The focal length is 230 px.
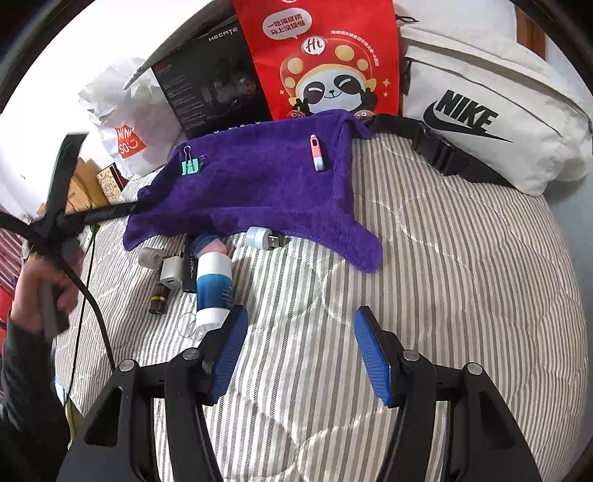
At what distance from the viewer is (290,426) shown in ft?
0.471

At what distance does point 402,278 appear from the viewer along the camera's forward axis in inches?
7.59

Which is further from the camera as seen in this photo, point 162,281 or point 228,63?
point 228,63

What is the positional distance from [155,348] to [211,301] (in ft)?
0.364

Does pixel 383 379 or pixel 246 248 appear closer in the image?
pixel 383 379

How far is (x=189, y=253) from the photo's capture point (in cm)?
24.6

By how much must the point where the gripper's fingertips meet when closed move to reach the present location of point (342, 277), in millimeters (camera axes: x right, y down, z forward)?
(37, -13, 78)

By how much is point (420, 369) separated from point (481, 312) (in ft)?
0.507

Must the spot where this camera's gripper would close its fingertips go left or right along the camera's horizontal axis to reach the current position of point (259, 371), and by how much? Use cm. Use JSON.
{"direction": "left", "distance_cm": 3.7}

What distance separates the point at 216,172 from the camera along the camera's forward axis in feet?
1.131

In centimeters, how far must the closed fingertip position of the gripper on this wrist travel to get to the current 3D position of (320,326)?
6.6

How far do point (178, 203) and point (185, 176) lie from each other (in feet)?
0.248

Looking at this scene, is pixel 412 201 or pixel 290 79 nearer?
pixel 412 201

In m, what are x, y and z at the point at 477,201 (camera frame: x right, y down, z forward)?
(0.221, -0.063, 0.217)

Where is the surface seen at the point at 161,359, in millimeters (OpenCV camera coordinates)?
(-154, 117, 196)

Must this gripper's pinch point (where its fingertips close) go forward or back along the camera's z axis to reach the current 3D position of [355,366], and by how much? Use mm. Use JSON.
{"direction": "forward", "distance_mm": 32}

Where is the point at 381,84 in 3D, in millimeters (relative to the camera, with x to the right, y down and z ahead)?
(127, -264, 271)

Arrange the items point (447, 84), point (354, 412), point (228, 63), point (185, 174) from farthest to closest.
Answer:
point (185, 174) > point (228, 63) > point (447, 84) > point (354, 412)

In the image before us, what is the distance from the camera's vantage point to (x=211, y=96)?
0.336 metres

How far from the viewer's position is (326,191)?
263 mm

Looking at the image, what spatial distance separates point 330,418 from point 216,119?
50.4cm

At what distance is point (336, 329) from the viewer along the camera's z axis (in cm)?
18.3

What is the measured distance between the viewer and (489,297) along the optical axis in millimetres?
159

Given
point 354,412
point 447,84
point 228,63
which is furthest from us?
point 228,63

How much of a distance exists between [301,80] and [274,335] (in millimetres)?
360

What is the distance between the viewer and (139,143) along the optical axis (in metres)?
0.352

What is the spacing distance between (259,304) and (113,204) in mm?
188
